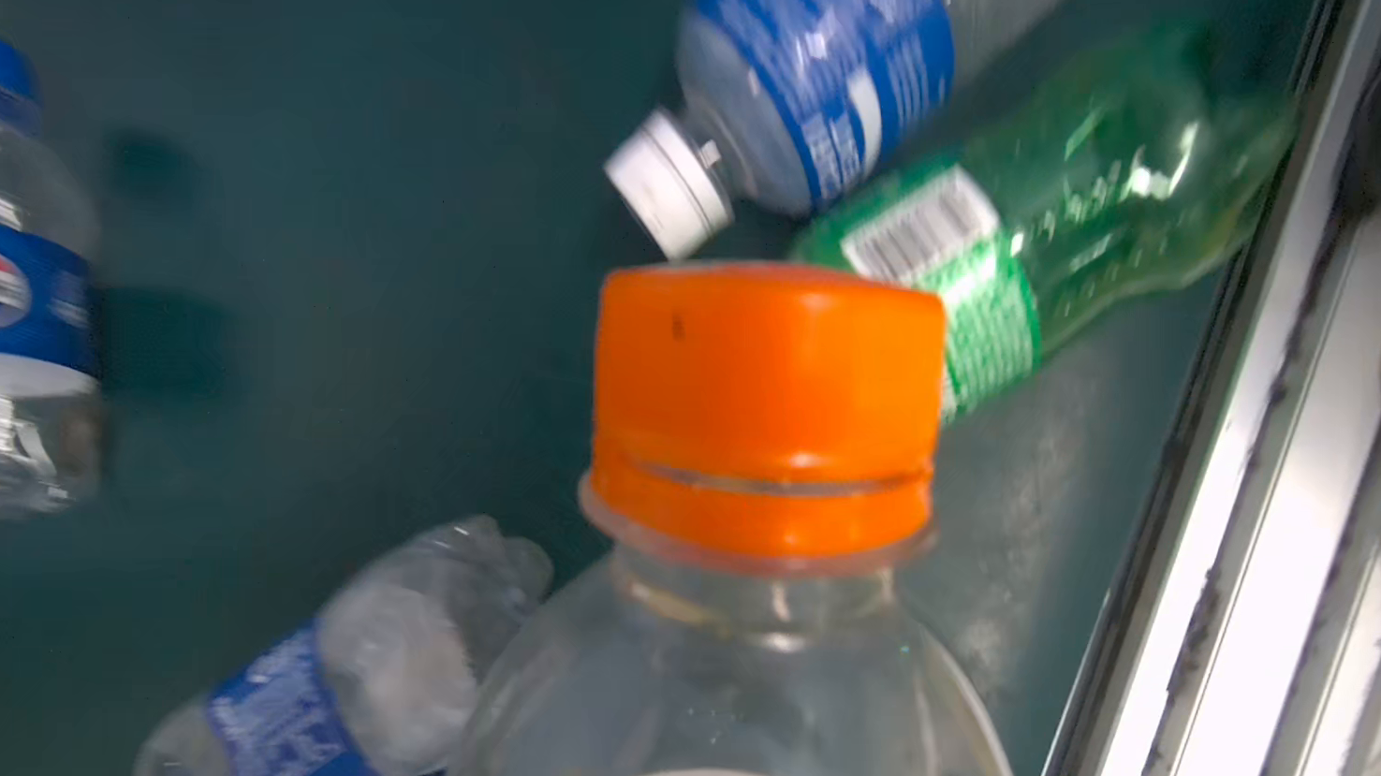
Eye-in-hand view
How far does the camera sit from the white cap?
a: 32 inches b: 11 inches c: 6 inches d: 18 inches
Answer:
c: 6 inches
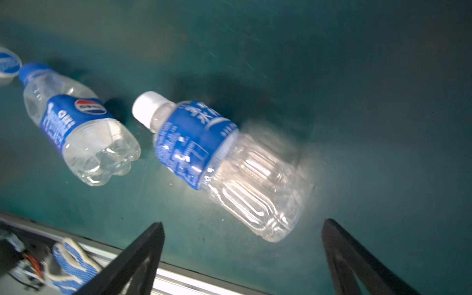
How far does the camera sit from the blue label @ column 195, row 129?
a: 18 inches b: 9 inches c: 5 inches d: 34 inches
Answer:
c: 5 inches
